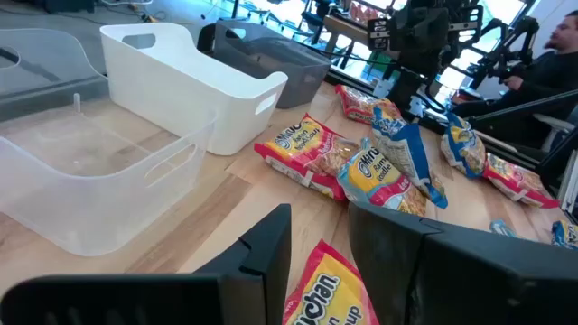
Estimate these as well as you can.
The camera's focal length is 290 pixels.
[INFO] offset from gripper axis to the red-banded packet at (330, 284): 16mm to the right; 94mm down.
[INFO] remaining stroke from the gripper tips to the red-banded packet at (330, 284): 69mm.
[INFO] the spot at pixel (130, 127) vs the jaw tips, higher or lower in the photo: Higher.
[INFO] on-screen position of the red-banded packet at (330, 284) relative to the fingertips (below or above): Below.
